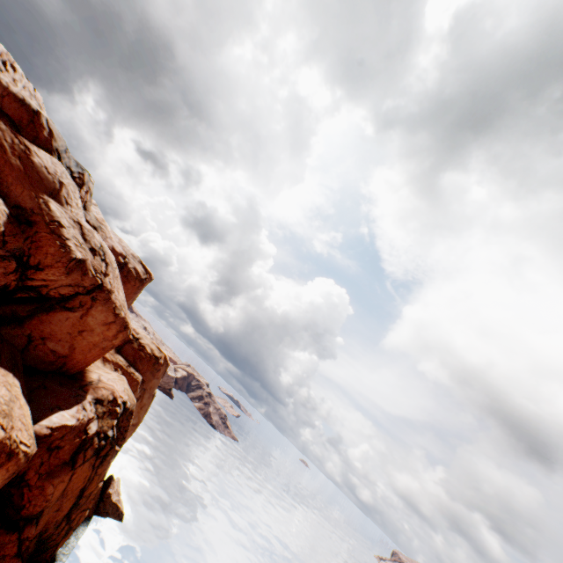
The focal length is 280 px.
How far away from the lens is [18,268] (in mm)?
22484

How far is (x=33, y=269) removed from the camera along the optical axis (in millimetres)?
23219

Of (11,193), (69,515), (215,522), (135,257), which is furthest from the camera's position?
(215,522)

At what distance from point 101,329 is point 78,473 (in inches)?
522

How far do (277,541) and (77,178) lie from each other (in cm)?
9929

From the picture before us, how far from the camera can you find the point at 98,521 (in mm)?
38094

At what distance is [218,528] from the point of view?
198 ft

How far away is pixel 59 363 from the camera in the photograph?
28266mm

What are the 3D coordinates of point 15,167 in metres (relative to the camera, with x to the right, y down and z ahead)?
(-21.80, -9.33, 23.06)

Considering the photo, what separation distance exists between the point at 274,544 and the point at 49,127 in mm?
100349

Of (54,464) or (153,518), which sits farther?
(153,518)

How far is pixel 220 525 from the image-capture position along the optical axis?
2441 inches

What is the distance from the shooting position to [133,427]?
165 ft

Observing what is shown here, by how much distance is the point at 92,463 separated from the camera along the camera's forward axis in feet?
89.8

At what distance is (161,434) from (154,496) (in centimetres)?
2924

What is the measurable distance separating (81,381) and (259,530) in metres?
74.6

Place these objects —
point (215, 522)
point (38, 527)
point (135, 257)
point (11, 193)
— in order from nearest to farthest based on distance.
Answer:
point (11, 193)
point (38, 527)
point (135, 257)
point (215, 522)

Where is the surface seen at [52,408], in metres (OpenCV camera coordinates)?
(-19.64, 10.89, 24.12)

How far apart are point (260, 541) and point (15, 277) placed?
83131 millimetres

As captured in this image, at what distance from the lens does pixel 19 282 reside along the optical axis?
75.0 ft

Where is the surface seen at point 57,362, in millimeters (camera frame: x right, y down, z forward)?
(-22356, 8125, 28109)

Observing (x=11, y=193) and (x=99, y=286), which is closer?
(x=11, y=193)
